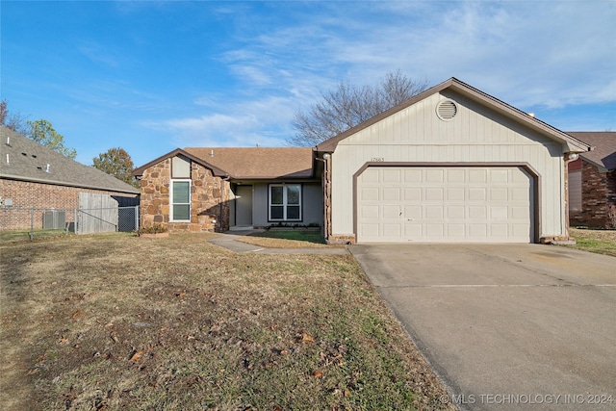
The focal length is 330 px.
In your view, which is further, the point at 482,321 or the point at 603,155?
the point at 603,155

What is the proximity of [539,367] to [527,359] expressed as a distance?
0.48ft

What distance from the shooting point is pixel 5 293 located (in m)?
5.23

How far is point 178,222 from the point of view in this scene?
15.0m

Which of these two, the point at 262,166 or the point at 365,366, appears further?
the point at 262,166

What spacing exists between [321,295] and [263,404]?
2684 millimetres

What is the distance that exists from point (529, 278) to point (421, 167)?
522 centimetres

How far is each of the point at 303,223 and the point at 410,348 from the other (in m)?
13.7

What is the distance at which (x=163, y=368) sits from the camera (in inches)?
115

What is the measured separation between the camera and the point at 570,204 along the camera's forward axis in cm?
1808

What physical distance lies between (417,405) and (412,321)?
1742 mm

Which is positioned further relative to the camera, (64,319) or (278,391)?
(64,319)

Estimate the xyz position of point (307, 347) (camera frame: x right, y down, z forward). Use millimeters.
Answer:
(-5, 1400, 3279)

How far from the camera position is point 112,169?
4469cm

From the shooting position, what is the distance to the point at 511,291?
5.37 metres

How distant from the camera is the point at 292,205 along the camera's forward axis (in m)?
17.1

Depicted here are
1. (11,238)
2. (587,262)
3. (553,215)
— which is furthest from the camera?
(11,238)

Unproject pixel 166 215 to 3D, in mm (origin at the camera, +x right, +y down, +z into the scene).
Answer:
(-6368, 432, 14961)

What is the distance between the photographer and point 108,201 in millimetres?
16938

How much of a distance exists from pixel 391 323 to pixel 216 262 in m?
4.65

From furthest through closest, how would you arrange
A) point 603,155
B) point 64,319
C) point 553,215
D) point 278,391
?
1. point 603,155
2. point 553,215
3. point 64,319
4. point 278,391

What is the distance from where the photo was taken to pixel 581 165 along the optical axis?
17.3 m

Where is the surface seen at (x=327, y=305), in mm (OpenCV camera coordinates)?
(269, 1365, 4547)
